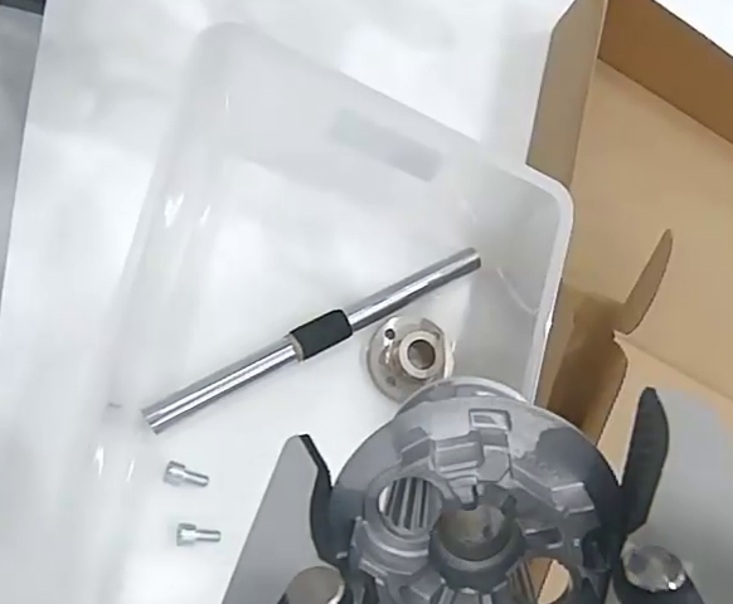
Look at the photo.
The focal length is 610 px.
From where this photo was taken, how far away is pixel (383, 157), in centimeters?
~39.2 centimeters
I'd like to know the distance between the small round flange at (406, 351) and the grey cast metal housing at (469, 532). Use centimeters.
~27.1 centimeters
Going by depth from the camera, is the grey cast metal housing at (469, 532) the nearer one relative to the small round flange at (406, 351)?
yep
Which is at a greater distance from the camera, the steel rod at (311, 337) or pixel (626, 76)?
pixel (626, 76)
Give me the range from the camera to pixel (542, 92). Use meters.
~0.468 meters
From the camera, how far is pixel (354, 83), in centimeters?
~34.8 centimeters
